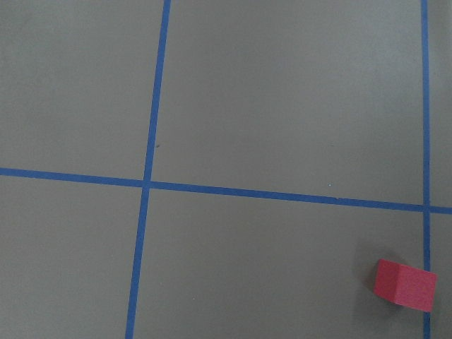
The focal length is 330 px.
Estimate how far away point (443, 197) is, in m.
0.479
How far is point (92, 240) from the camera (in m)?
0.436
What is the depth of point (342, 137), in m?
0.479
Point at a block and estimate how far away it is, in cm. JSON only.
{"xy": [405, 283], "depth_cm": 40.9}
